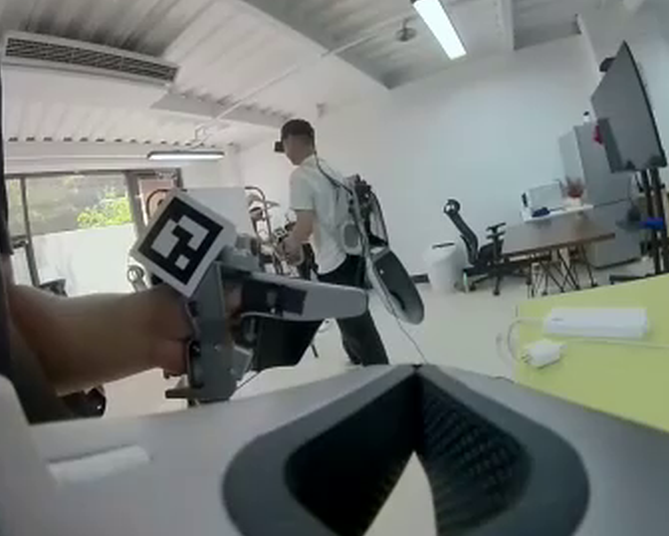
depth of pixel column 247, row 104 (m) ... 3.76
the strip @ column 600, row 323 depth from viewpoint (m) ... 0.45
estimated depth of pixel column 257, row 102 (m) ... 3.76
